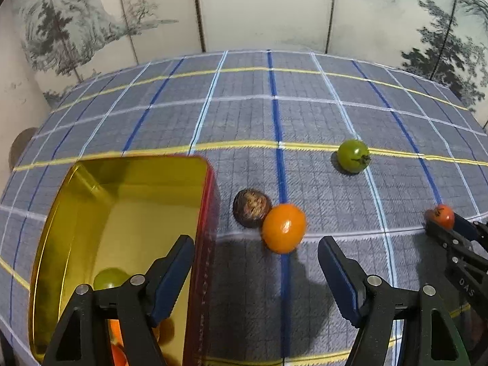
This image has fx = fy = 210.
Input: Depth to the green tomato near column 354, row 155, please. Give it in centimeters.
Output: It's roughly 19.4 cm from the lens.
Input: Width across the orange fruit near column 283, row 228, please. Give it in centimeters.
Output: Around 3.4 cm across.
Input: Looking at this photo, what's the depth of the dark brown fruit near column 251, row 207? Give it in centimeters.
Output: Roughly 17.4 cm from the viewpoint.
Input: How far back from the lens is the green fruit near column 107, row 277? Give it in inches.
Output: The green fruit near column 107, row 277 sits about 4.8 in away.
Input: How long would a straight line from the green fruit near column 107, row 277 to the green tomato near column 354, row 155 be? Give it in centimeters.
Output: Around 25.2 cm, point to point.
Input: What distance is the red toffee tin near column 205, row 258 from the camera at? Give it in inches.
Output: I'd estimate 5.5 in.
